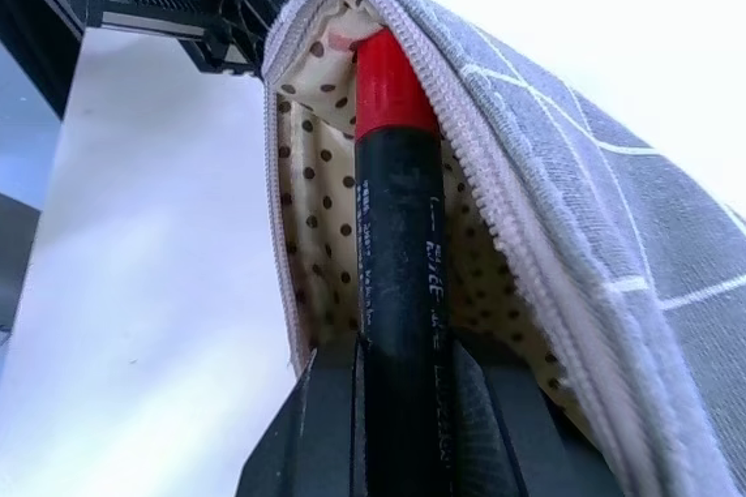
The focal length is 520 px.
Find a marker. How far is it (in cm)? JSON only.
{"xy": [395, 213], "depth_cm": 9.9}
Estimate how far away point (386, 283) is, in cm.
9.6
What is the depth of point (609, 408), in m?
0.067
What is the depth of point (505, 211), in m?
0.075
